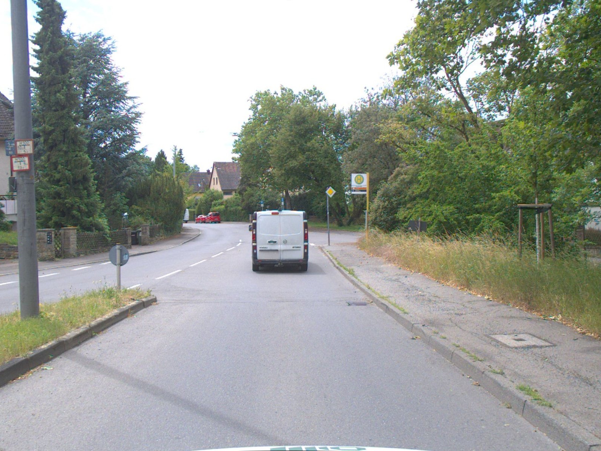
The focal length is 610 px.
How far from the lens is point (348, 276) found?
17.7 metres

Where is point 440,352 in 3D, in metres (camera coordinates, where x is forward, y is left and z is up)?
(7.35, -1.68, -1.45)

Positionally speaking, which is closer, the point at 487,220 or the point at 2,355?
the point at 2,355

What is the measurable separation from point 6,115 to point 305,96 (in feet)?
112

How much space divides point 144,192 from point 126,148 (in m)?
3.55

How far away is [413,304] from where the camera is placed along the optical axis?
34.3ft

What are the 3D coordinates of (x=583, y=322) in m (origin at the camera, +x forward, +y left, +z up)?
(7.84, -3.62, -1.18)

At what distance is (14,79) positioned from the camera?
8.12 meters

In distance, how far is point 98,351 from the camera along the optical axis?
291 inches

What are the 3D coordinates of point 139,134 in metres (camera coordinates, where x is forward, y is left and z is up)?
(48.04, 12.79, 6.89)

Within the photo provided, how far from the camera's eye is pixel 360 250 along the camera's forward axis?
26.9 metres

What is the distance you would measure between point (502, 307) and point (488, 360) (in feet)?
11.3

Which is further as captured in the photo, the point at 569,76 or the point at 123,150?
the point at 123,150

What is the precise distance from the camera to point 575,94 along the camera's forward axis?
983cm

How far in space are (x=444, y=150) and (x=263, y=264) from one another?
710 cm

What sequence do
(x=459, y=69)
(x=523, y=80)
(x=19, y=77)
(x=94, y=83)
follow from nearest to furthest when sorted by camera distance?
(x=19, y=77)
(x=523, y=80)
(x=459, y=69)
(x=94, y=83)

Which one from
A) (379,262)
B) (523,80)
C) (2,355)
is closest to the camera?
(2,355)

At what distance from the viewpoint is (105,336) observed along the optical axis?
8.26 meters

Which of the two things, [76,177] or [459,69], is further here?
[76,177]

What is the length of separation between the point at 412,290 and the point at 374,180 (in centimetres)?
2094

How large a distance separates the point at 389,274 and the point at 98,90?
33.8 meters

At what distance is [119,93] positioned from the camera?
44.1 m

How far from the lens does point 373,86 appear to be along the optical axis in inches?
1136
